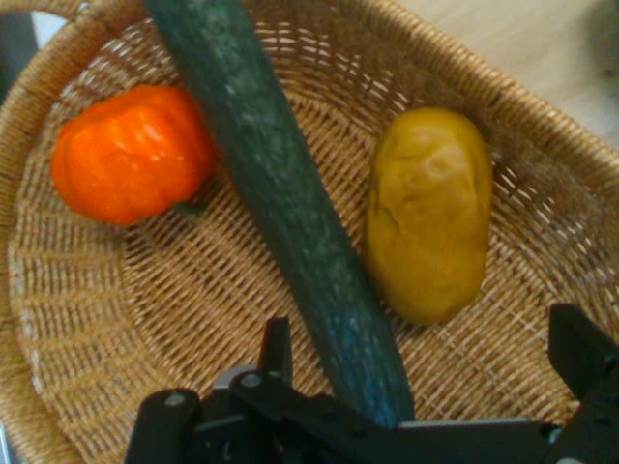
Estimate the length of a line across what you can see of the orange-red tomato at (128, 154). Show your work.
Physical size ≈ 6.4 cm
Endpoints: (105, 100), (154, 215)
Size in the image = √((154 − 105)² + (215 − 100)²) = 125 px
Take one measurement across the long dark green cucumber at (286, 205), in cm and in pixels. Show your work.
Physical size ≈ 3.5 cm
Endpoints: (255, 221), (324, 187)
Size in the image = √((324 − 255)² + (221 − 187)²) = 77 px
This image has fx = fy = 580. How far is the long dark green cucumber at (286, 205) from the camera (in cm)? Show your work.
Distance = focal length × physical size ÷ size in the image = 580 × 3.5 ÷ 77 = 26.4 cm
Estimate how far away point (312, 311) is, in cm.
26.2
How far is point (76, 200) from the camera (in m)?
0.28
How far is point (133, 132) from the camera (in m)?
0.27
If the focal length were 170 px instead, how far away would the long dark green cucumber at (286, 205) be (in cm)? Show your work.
Distance = focal length × physical size ÷ size in the image = 170 × 3.5 ÷ 77 = 7.7 cm
